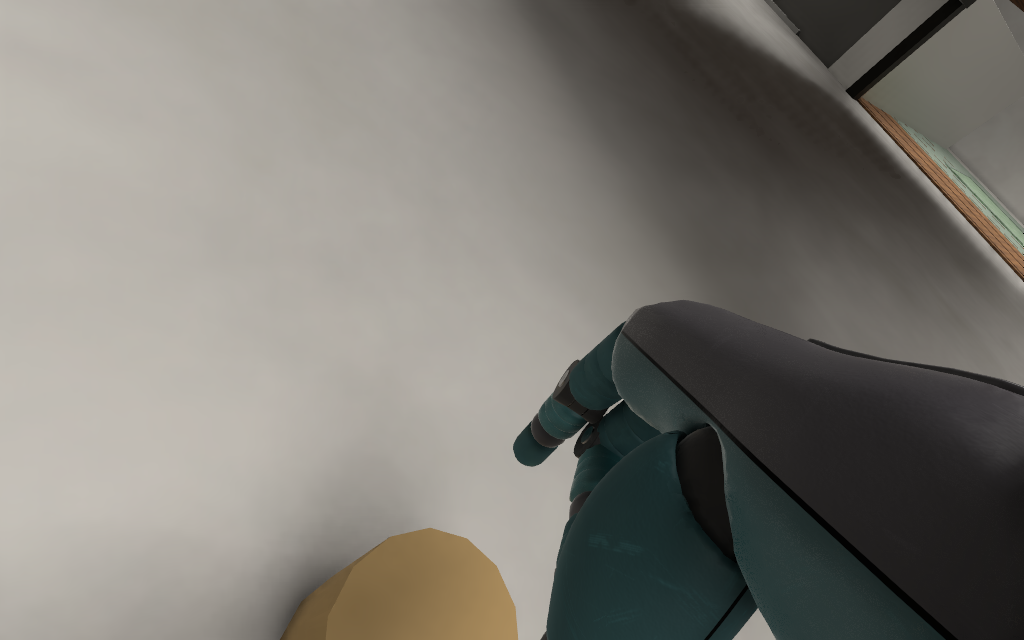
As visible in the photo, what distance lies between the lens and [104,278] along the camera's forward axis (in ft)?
1.059

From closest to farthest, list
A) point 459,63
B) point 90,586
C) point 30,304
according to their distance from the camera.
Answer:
point 90,586, point 30,304, point 459,63

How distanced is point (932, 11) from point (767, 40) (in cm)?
114.6

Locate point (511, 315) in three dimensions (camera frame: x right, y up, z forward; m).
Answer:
(0.000, 0.004, 0.498)

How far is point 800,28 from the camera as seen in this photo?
3.360m

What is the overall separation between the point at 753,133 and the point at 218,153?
1361mm

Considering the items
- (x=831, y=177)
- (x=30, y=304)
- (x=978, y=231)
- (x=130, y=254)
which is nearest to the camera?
(x=30, y=304)

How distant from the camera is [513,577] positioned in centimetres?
35.6

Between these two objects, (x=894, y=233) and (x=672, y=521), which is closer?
(x=672, y=521)

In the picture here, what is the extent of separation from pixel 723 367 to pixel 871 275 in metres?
1.418

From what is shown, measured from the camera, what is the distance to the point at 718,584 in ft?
0.238

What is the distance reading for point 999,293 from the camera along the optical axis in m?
2.033

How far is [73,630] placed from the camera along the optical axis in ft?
0.767

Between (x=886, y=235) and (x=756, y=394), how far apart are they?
1859 mm

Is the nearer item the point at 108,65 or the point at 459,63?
the point at 108,65

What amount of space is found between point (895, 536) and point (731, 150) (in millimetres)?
1298

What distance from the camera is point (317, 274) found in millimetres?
407

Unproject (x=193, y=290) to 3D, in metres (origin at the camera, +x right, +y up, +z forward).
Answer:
(-0.219, 0.020, 0.348)

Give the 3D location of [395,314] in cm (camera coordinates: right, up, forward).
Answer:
(-9.8, 0.5, 42.6)

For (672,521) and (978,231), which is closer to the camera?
(672,521)

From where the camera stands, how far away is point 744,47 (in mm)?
2045

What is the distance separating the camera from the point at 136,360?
0.307m

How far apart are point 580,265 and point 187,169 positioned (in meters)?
0.400
